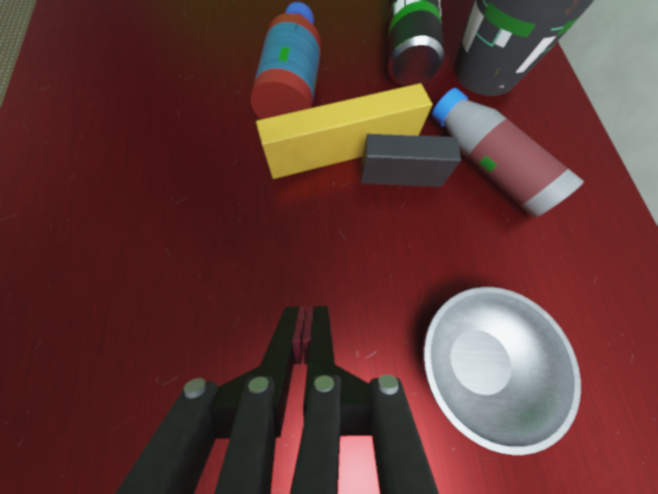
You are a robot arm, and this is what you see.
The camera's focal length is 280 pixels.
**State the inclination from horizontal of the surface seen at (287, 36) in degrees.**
2

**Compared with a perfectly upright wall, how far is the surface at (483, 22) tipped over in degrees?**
6

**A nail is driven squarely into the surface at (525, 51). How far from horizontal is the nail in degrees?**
7

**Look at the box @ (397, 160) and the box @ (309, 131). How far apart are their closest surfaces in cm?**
0.6

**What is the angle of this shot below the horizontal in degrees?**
71

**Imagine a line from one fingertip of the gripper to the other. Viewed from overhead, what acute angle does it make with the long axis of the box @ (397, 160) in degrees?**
4

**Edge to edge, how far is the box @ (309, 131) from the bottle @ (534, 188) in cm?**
1.9

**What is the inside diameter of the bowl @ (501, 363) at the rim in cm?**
9.6

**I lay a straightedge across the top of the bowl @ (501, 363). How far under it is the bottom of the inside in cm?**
2.6

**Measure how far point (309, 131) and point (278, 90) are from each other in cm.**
5.3

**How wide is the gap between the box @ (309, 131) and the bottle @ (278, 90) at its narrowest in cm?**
1.8

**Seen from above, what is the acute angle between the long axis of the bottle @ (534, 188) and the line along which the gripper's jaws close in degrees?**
53

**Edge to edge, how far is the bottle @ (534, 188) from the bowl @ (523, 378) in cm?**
7.8

